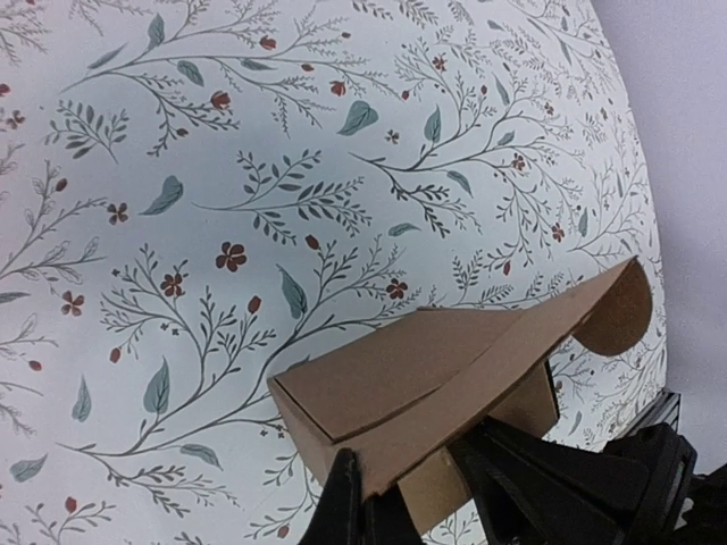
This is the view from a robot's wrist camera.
* **the point at (476,220) depth (from camera):** 0.28 m
* **the point at (134,466) camera range:** 0.17 m
* **the point at (394,43) z-depth:** 0.26 m
* **the point at (68,99) z-depth:** 0.17 m
* **front-most of the point at (197,68), the point at (626,207):** the point at (197,68)
